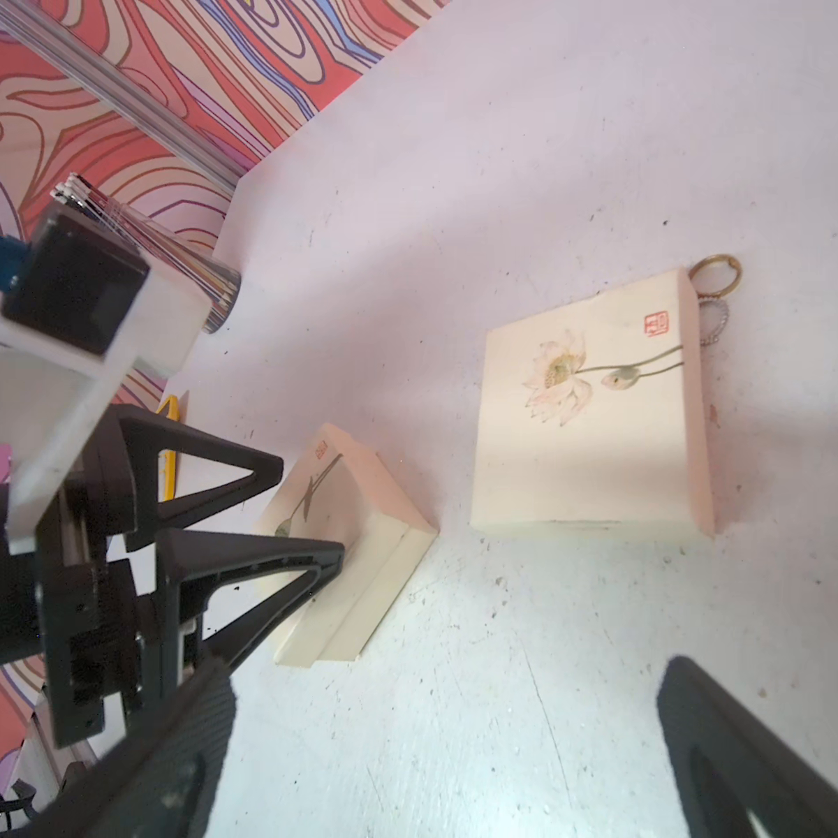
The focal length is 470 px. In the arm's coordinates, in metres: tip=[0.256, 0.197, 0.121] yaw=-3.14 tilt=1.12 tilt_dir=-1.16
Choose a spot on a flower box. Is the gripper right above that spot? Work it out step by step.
Flower box: pixel (592, 435)
Spot straight below the gripper: (643, 692)
Offset right in the image ≈ 0.009 m, ignoring height (the point only appears left of the landing spot because of the viewpoint)
Offset up in the image ≈ 0.081 m
Image right, in the arm's axes = (cos(yaw), sin(yaw)) = (cos(-3.14), sin(-3.14)) = (-1.000, -0.002)
Image up, in the arm's axes = (-sin(yaw), cos(yaw)) = (0.002, -1.000)
Move = offset right × image right + offset up × image up = 0.009 × (-1.000, -0.002) + 0.081 × (0.002, -1.000) = (-0.009, -0.081) m
Target = tip + move = (0.256, 0.197) + (-0.009, -0.081) = (0.247, 0.116) m
Length of the move = √((-0.009)² + (-0.081)²) = 0.081 m
Lined up (within 0.02 m)? 0.081 ≥ 0.02, so no
